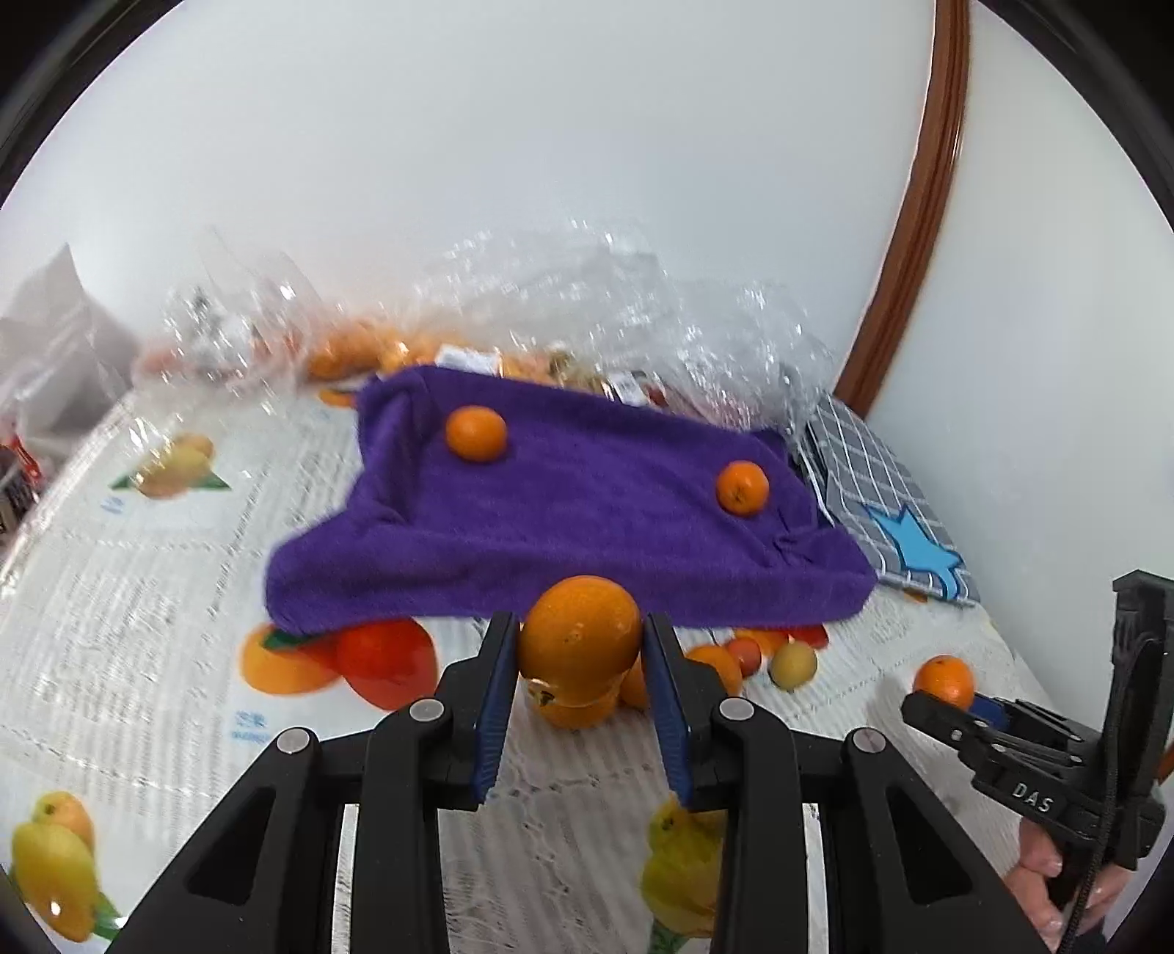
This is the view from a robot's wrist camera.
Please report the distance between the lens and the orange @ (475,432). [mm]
The orange @ (475,432) sits about 281mm away.

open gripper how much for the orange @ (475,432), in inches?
Around 1.6in across.

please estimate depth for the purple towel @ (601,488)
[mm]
315mm, roughly.

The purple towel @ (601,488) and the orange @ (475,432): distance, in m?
Straight line: 0.095m.

